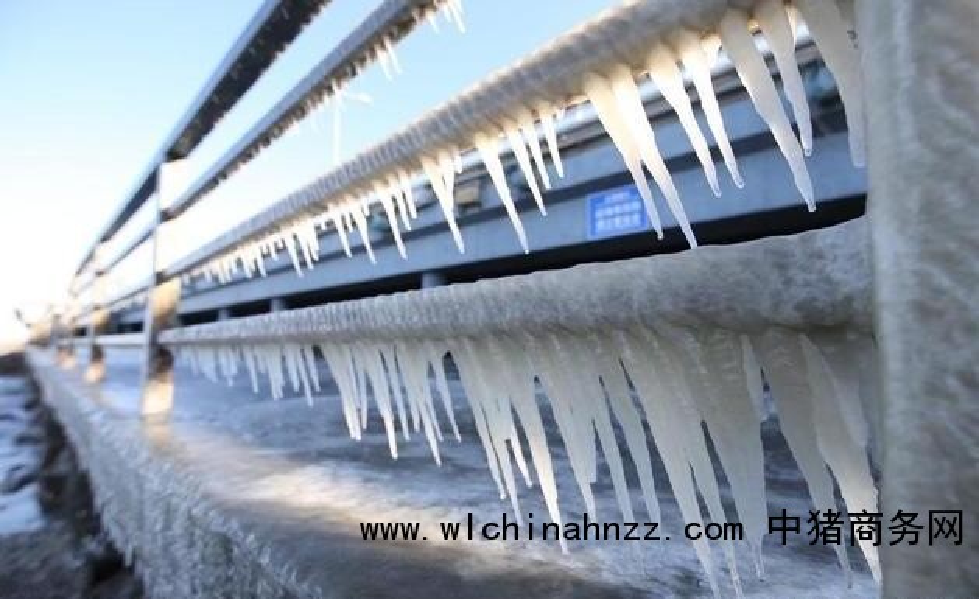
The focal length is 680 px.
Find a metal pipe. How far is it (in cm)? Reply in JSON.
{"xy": [603, 294], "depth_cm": 69.3}
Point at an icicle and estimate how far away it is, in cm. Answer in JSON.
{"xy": [799, 419], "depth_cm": 62.5}
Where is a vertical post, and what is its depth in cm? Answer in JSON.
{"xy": [162, 301], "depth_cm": 278.3}
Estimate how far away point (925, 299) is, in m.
0.492
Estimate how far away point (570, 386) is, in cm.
79.3
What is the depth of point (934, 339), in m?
0.487
